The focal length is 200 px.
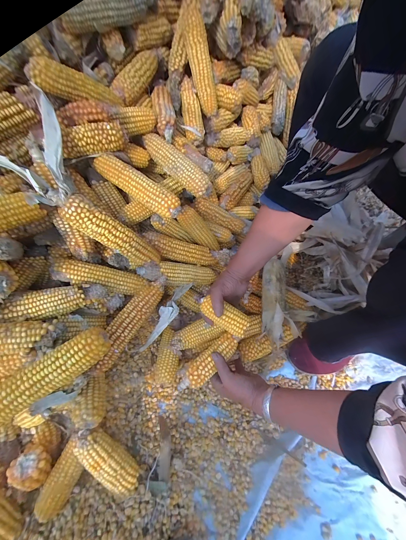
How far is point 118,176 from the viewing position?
0.366 metres

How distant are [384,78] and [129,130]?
383 mm

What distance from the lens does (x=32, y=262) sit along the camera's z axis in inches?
13.76

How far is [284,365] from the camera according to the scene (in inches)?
18.85

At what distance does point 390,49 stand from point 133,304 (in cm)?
42.6

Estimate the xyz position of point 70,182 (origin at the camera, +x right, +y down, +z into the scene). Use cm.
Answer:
(-21.0, -13.9, 32.0)

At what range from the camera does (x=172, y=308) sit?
396mm

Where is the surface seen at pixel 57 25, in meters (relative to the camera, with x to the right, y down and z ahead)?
(-0.222, -0.376, 0.309)

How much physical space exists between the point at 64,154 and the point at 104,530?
60.1cm

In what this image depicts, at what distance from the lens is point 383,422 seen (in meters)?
0.204

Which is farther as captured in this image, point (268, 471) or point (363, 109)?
point (268, 471)

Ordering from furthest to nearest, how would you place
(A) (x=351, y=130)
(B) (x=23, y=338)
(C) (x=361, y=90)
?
(B) (x=23, y=338) → (A) (x=351, y=130) → (C) (x=361, y=90)

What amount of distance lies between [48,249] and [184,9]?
1.852 ft

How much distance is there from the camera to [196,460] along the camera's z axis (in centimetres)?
37.7

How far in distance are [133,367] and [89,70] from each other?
547 mm

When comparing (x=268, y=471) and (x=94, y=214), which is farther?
(x=268, y=471)

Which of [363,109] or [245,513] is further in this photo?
[245,513]

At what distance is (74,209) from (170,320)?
24.4 cm

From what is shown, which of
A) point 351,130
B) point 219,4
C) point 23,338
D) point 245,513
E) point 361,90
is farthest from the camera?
point 219,4

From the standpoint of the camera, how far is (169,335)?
1.483ft

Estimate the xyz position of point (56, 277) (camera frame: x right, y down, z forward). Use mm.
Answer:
(-261, 14, 358)

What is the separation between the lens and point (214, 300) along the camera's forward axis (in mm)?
393

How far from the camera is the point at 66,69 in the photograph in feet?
0.969
